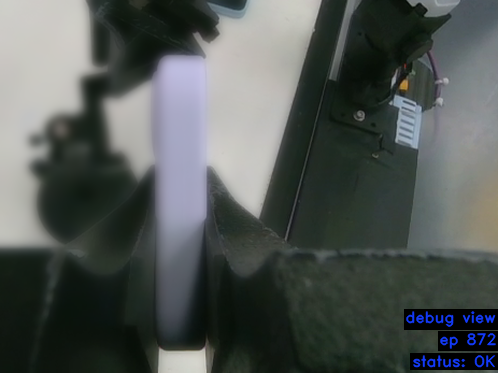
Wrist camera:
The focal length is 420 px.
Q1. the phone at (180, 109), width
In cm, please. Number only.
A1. 1.2

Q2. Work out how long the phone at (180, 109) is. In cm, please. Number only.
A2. 7.0

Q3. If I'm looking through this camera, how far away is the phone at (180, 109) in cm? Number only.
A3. 10.4

